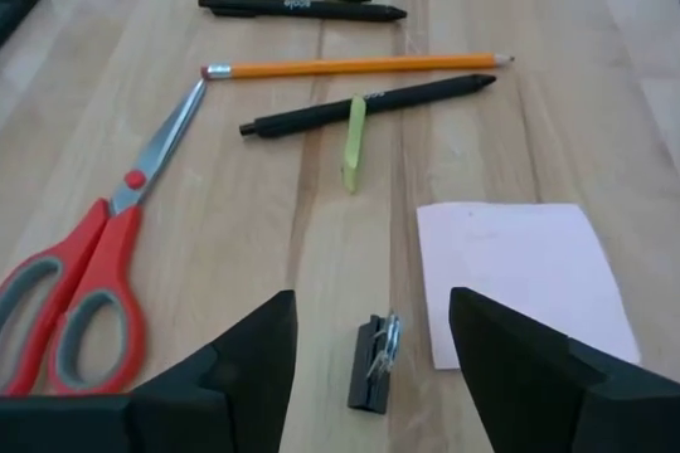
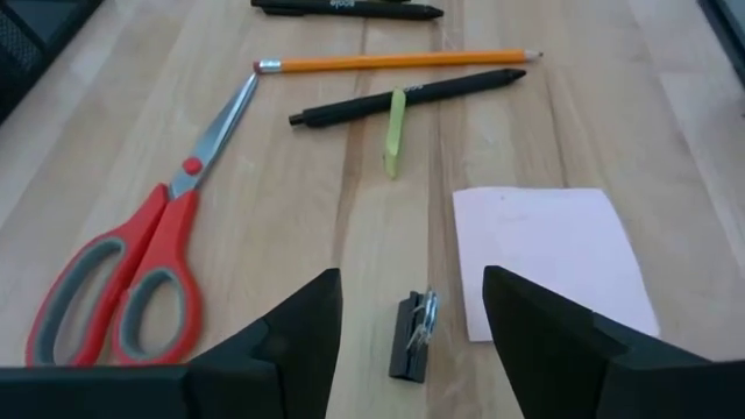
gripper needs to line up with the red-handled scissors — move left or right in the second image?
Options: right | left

left

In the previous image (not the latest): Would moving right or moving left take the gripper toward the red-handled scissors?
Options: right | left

left

